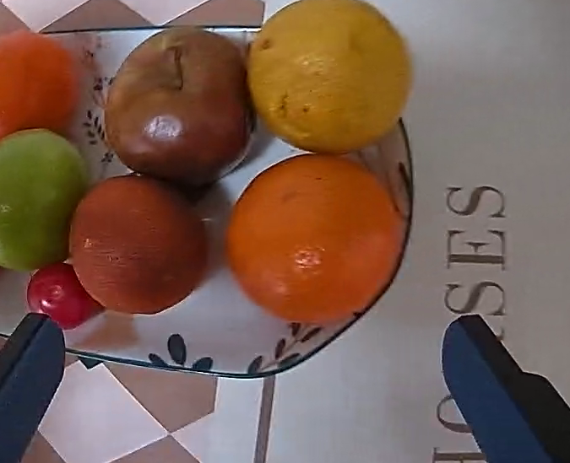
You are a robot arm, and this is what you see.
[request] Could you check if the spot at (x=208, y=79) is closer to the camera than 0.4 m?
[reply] yes
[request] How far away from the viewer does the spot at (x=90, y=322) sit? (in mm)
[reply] about 213 mm
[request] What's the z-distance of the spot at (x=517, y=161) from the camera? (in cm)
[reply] about 23.7 cm
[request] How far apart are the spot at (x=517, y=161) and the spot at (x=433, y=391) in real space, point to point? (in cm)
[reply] about 11.6 cm
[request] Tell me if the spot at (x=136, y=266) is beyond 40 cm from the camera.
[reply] no
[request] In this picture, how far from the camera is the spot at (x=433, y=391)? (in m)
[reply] about 0.214 m
